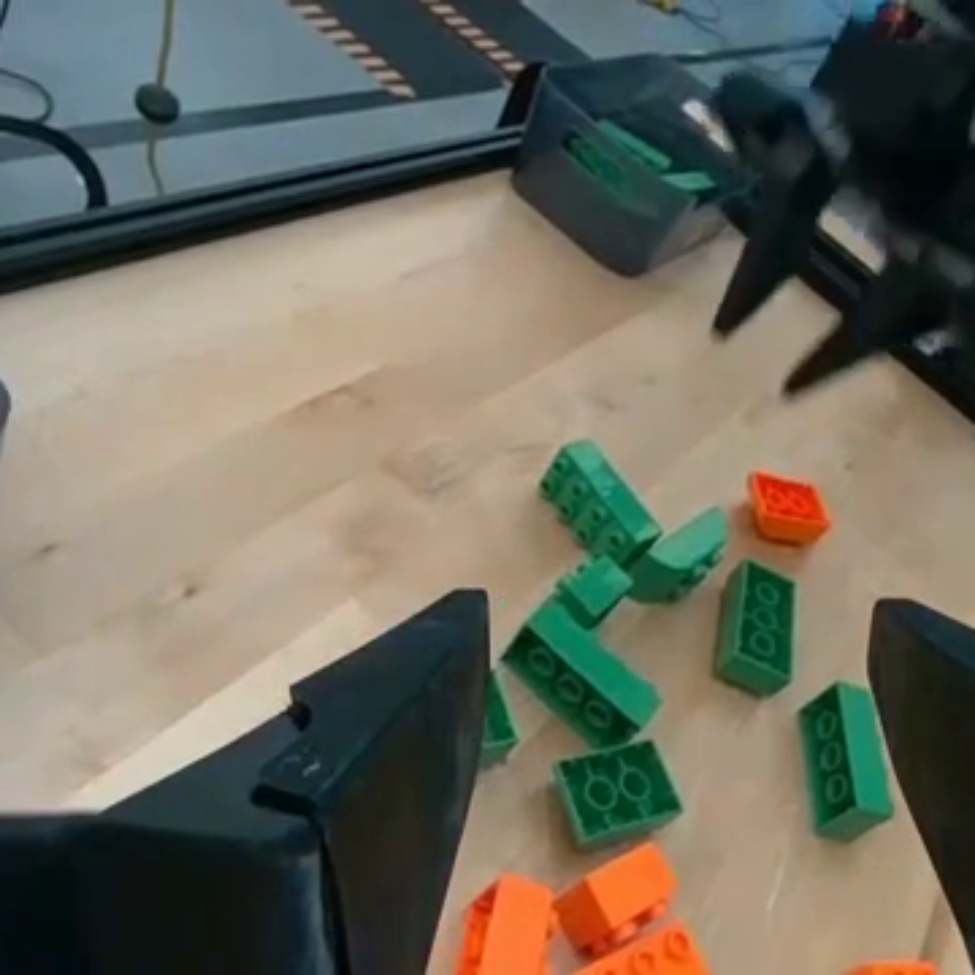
Q1. A puck slides from the orange brick at (789, 510) horizontally toward the left border of the image. Will it go over the image's central vertical line?
A1. Yes

Q2. If the robot collected items in top-down order as shown in the photo, which of the orange brick at (789, 510) or the green brick at (838, 719) would be collected earlier?
A2. The orange brick

Q3. Pushed sideways the short way to the frame's border, which border does the green brick at (838, 719) hit, left or right?
A3. Right

Q4. Someone directly in front of the camera, looking back at it, wants to face the orange brick at (789, 510). Should they turn left or right?
A4. Left

